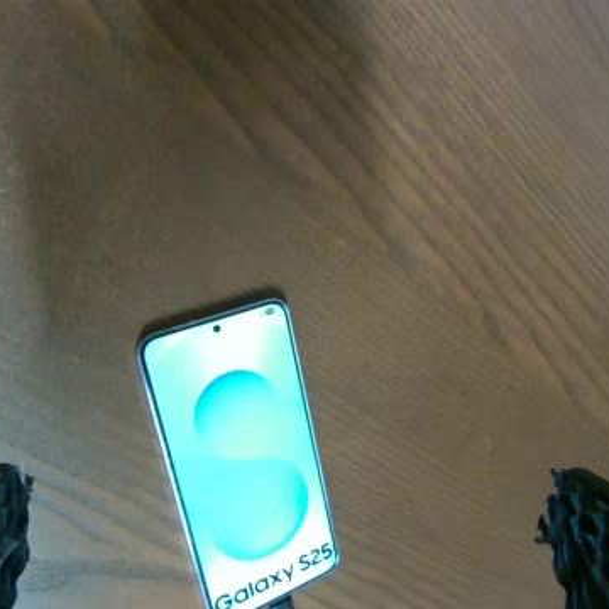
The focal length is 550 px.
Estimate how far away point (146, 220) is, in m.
0.230
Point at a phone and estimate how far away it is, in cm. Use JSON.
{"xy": [222, 378], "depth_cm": 24.3}
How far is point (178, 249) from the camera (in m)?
0.237
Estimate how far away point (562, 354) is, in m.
0.358
